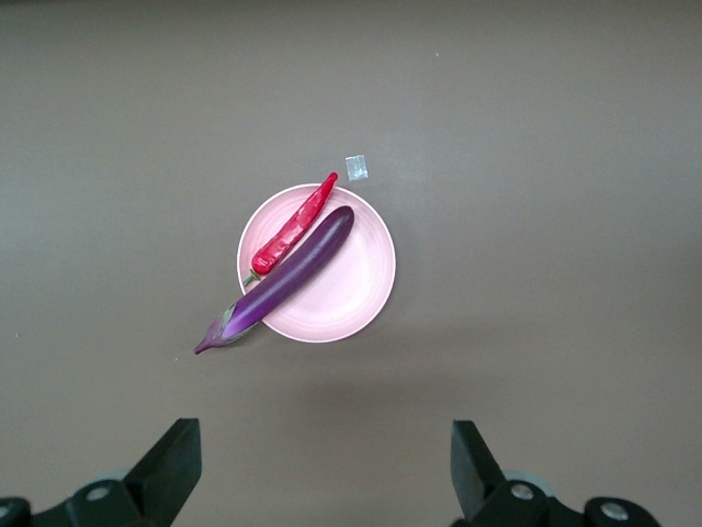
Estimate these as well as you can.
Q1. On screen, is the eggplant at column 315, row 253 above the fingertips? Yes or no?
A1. Yes.

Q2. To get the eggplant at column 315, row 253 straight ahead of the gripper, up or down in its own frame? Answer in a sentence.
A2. To aim directly at the eggplant at column 315, row 253, the end effector must shift, in its own frame, up.

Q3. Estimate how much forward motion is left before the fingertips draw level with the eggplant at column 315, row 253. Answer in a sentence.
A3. Along the tool axis, the eggplant at column 315, row 253 sits beyond the tool tip by 34.2 centimeters.

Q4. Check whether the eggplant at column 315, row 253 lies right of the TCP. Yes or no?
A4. no

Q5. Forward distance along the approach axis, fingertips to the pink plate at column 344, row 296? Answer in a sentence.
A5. Projected onto the approach axis, the distance from the fingertips to the pink plate at column 344, row 296 comes to 38.1 centimeters.

